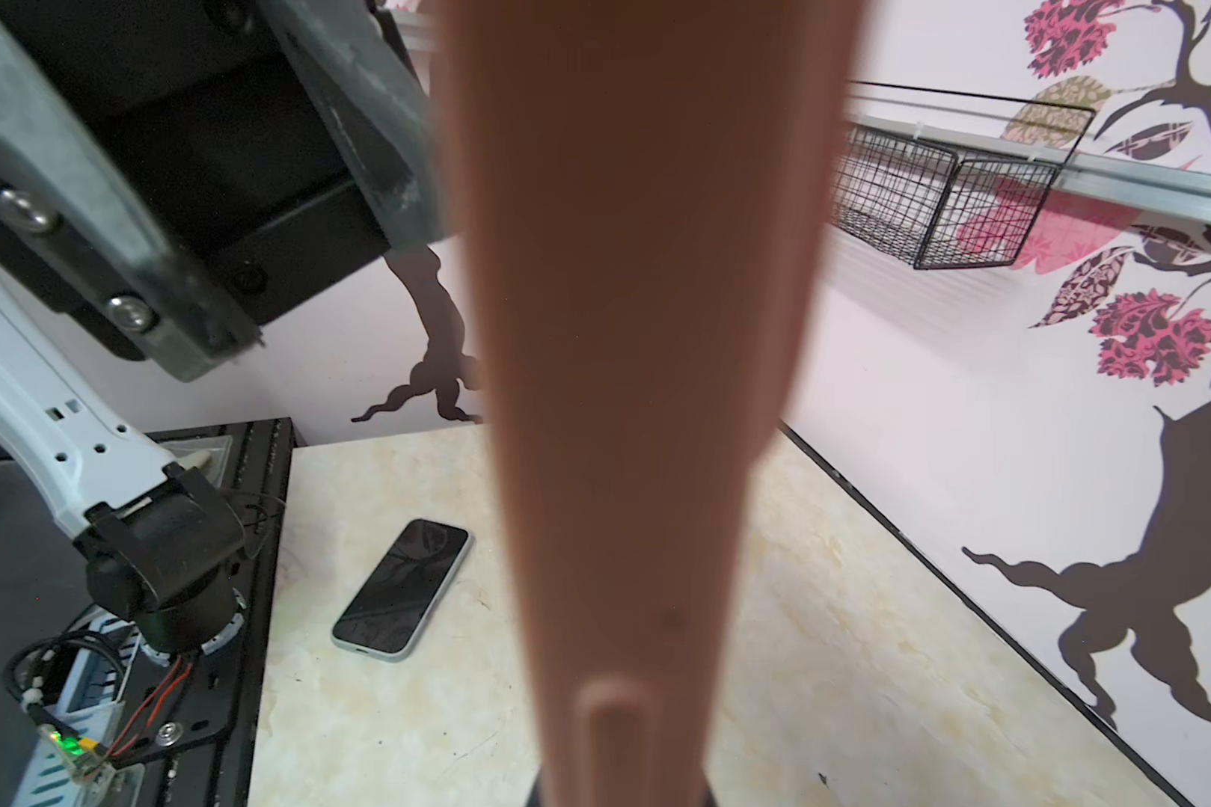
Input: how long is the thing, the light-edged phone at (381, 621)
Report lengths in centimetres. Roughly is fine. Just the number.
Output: 14
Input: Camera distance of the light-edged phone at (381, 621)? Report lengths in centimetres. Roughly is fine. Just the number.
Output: 46
